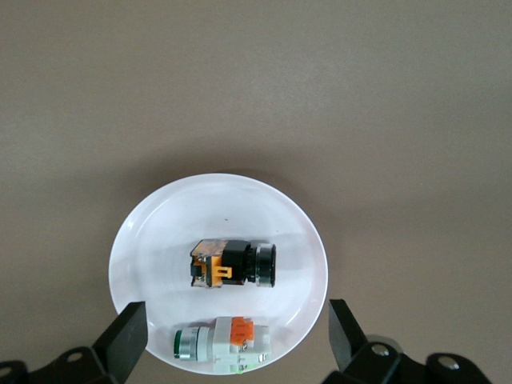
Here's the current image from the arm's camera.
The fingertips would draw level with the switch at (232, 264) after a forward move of 3.0 inches.
